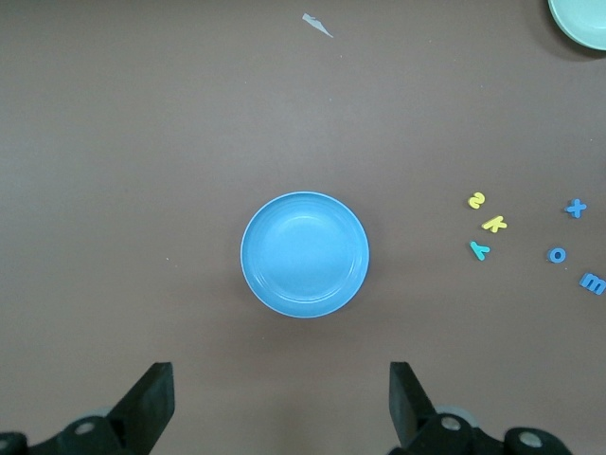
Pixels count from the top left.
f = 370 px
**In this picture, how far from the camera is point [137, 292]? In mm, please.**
600mm

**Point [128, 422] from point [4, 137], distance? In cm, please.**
65.3cm

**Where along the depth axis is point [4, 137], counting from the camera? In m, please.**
0.572m

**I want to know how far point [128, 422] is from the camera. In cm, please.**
11.4cm

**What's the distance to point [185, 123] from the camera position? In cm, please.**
56.6cm

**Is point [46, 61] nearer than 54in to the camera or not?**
yes

